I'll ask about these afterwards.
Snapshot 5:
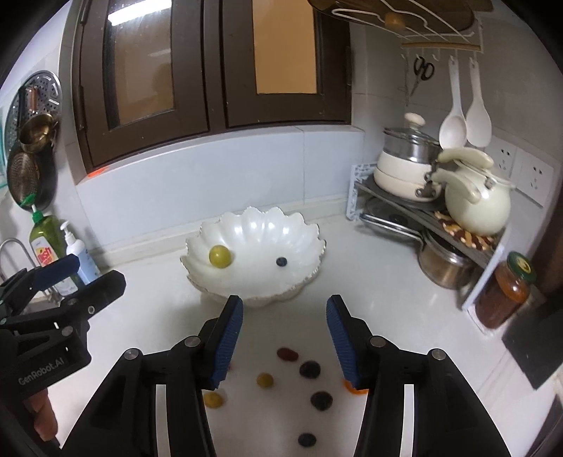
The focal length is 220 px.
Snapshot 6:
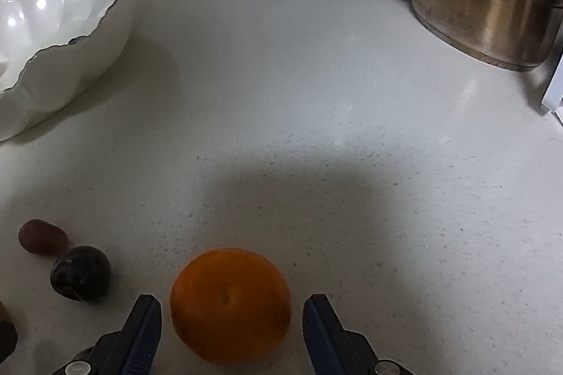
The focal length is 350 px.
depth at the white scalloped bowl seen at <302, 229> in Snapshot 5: 18.7 inches
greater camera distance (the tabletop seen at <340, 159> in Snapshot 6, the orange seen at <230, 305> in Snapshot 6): The tabletop
